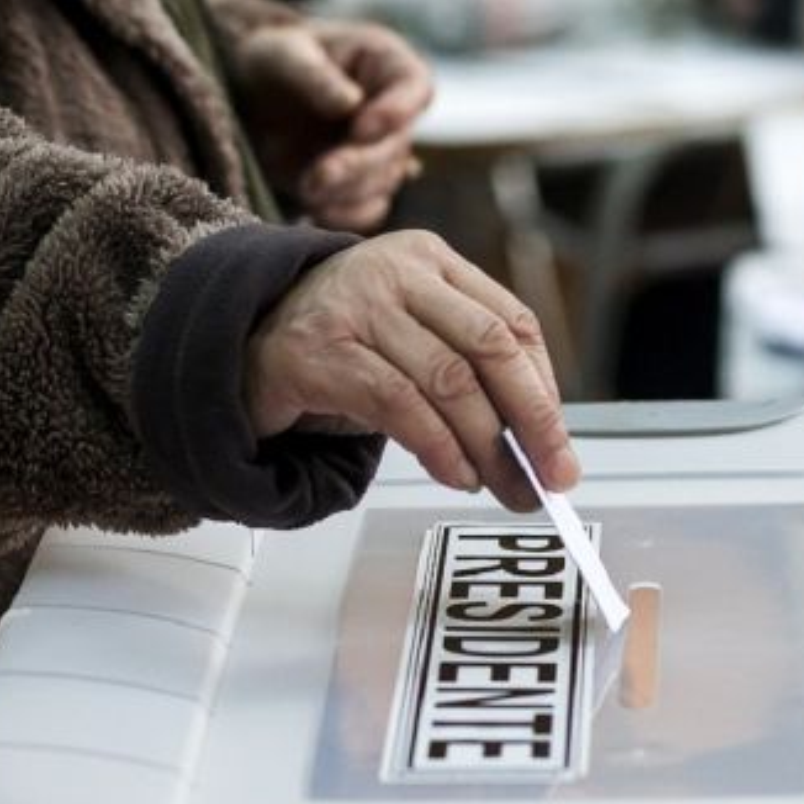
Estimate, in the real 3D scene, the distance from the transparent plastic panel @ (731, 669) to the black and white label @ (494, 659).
0.08 m
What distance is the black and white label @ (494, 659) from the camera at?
1.49 m
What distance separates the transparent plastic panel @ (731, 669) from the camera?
1.47 m
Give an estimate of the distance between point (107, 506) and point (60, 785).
0.14 m
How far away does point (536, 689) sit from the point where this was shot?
1.46 m
